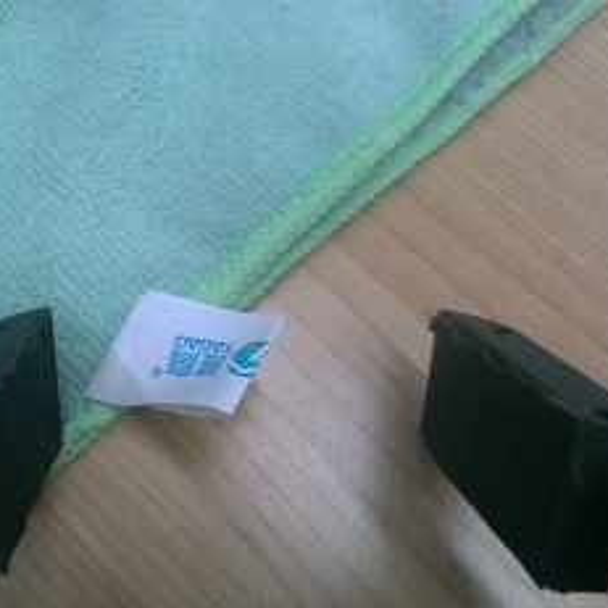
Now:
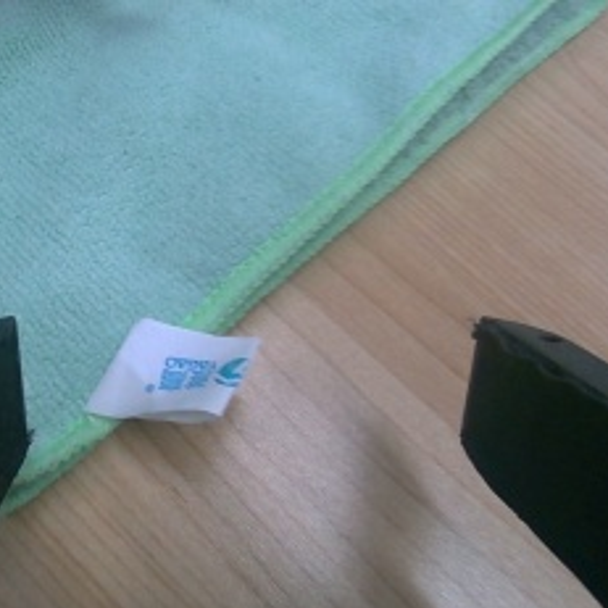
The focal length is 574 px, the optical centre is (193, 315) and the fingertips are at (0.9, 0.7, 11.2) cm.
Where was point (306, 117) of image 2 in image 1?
[339, 52]
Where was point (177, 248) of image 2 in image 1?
[191, 205]
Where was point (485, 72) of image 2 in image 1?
[552, 2]
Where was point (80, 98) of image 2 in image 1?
[85, 28]
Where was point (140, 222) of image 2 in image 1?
[149, 173]
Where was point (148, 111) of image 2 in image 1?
[161, 44]
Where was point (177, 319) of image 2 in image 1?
[190, 289]
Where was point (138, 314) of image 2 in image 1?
[146, 282]
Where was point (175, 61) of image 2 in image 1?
out of view
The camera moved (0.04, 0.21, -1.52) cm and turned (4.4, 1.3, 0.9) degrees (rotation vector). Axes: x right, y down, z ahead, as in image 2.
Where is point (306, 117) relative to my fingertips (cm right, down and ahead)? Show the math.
Match in image 1: (339, 52)
Lens distortion: small
Corrected for the turn = (339, 52) rotated by (-4.4, -1.3, -0.9) degrees = (317, 103)
Shift in y = 103 - 117 = -14 px
Pixels from centre = 103 - 315 = -212 px
Depth = (focal length × move down - pixels from centre × move ahead) / shift = (574 × 0.21 - (-212) × (-1.52)) / (-14) = (120.54 - 322.24) / (-14) = -201.7 / (-14) = 14.4 cm
Right of the camera = (x - centre x) × depth / focal length = (306 - 193) × 14.4 / 574 = 2.8 cm
Down from the camera = (y - centre y) × depth / focal length = (117 - 315) × 14.4 / 574 = -5.0 cm
From the fingertips = (right, down, depth) - fingertips = (2.8, -5.0, 14.4) - (0.9, 0.7, 11.2) = (1.9, -5.7, 3.2) cm
Would the fingertips close on that exact spot? no
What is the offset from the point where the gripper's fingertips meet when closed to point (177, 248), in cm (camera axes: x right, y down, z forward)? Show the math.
Match in image 1: (191, 205)
Lens distortion: small
Corrected for the turn = (191, 205) rotated by (-4.4, -1.3, -0.9) degrees = (177, 250)
Shift in y = 250 - 248 = 2 px, too small to triangulate
Estimated depth ≈ 13.3 cm
Right of the camera = (x - centre x) × depth / focal length = (177 - 193) × 13.3 / 574 = -0.4 cm
Down from the camera = (y - centre y) × depth / focal length = (248 - 315) × 13.3 / 574 = -1.6 cm
From the fingertips = (right, down, depth) - fingertips = (-0.4, -1.6, 13.3) - (0.9, 0.7, 11.2) = (-1.3, -2.3, 2.1) cm
Would the fingertips close on that exact spot? no
